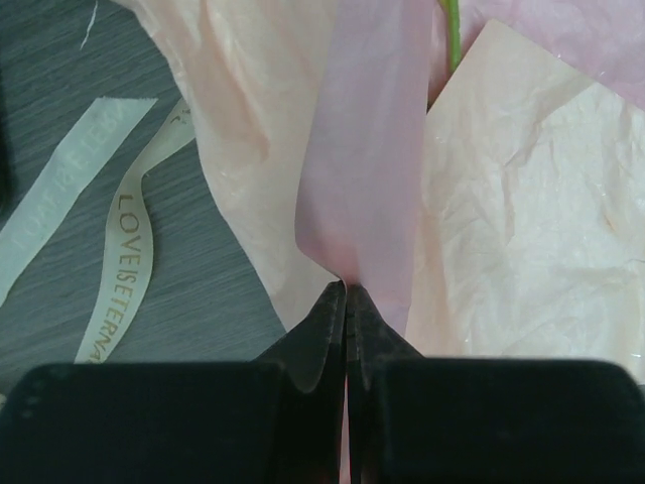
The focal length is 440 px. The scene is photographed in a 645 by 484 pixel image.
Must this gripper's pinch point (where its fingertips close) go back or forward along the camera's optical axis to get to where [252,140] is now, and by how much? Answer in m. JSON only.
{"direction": "forward", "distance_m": 0.062}

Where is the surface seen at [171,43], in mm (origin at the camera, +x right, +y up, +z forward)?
(-67, 89, 199)

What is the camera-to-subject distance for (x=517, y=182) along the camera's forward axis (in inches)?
8.65

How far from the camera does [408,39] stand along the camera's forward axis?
0.181 metres

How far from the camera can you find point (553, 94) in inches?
8.20

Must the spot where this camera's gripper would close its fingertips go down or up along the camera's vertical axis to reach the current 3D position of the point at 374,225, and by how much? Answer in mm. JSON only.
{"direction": "up", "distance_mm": 25}

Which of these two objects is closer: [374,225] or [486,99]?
[374,225]

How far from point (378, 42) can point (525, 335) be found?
0.171m

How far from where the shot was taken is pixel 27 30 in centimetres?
24.0

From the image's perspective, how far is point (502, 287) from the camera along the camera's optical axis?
23.2 centimetres

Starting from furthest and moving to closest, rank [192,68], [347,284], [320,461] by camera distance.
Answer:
[192,68] > [347,284] > [320,461]

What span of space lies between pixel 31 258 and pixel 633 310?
346 millimetres

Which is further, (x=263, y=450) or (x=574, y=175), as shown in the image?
(x=574, y=175)

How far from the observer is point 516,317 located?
23.5 centimetres

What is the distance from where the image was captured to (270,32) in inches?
8.14

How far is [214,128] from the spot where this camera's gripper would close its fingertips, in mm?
108

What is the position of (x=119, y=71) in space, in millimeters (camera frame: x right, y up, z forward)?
(-108, 91, 239)

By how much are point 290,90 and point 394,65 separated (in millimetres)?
54

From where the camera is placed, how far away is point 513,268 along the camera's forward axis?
229 mm

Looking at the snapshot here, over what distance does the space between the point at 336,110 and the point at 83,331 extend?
21.0 centimetres

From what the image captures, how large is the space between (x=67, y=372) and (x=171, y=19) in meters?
0.204

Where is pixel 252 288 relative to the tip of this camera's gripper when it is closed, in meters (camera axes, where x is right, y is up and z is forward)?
(-0.047, -0.008, 0.106)

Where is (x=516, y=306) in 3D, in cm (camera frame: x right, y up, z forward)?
(10.8, -3.5, 23.4)

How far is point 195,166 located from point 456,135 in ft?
0.463

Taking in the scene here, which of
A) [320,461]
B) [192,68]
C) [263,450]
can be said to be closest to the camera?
[263,450]

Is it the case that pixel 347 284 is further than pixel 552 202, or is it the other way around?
pixel 552 202

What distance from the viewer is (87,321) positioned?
0.273m
